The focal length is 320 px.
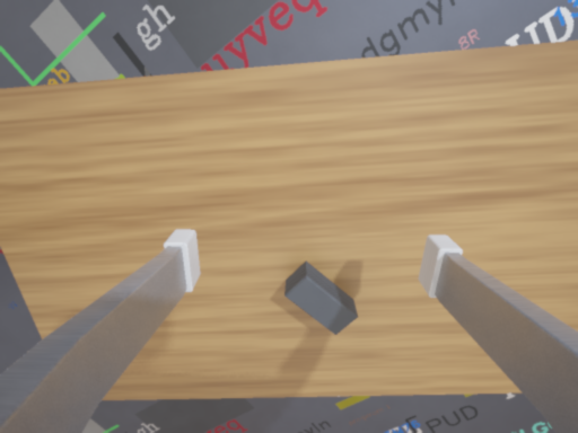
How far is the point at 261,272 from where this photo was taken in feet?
0.718

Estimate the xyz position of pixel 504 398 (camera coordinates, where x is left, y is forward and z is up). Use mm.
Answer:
(-171, 253, -145)

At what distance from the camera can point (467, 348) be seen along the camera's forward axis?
23.6 cm

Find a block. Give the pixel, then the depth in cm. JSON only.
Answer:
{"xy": [321, 298], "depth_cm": 20.0}

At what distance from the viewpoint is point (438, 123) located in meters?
0.179

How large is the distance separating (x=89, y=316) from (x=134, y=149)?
0.125 meters

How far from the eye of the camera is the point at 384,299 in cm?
22.3

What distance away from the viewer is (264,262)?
8.49 inches

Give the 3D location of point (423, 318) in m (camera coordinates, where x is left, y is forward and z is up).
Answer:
(-0.097, 0.227, -0.073)

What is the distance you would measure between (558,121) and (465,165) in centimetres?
5.2

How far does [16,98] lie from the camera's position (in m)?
0.183

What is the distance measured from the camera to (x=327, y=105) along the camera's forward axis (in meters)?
0.178

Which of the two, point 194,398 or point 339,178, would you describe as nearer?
point 339,178

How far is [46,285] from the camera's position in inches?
9.06

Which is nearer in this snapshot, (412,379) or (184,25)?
(184,25)

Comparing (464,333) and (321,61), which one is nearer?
(321,61)

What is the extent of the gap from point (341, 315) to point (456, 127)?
13.1 centimetres

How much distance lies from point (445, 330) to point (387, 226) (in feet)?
0.316
